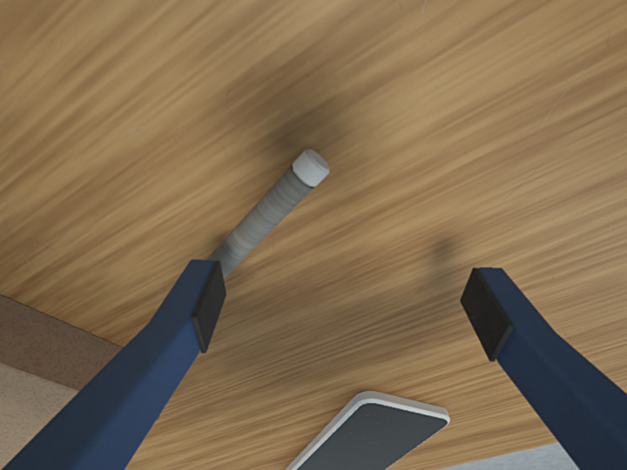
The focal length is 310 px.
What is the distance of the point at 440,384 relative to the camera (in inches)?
7.90

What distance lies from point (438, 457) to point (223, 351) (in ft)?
0.703

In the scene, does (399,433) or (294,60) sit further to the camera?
(399,433)

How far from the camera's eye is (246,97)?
0.103 metres

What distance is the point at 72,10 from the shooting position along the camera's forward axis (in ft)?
0.294

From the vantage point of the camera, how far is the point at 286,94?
103 mm

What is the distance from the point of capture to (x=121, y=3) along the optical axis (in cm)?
8.9

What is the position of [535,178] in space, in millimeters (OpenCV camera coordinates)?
(85, -21, 120)

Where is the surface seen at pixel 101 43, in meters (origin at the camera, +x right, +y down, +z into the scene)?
(-0.064, -0.057, 0.094)

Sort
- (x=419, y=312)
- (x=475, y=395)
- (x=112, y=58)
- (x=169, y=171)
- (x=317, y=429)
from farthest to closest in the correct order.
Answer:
(x=317, y=429), (x=475, y=395), (x=419, y=312), (x=169, y=171), (x=112, y=58)

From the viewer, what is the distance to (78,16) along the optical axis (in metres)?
0.090

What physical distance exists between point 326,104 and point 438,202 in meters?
0.059

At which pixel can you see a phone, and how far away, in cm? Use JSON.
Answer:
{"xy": [372, 433], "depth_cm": 22.1}

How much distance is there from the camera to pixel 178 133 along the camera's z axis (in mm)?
110

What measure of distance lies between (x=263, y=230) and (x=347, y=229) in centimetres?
3.6

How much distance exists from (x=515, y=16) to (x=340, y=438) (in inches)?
9.85

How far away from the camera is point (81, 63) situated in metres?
0.097

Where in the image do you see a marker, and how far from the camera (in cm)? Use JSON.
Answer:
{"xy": [271, 210], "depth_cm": 11.4}

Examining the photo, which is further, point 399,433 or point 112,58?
point 399,433
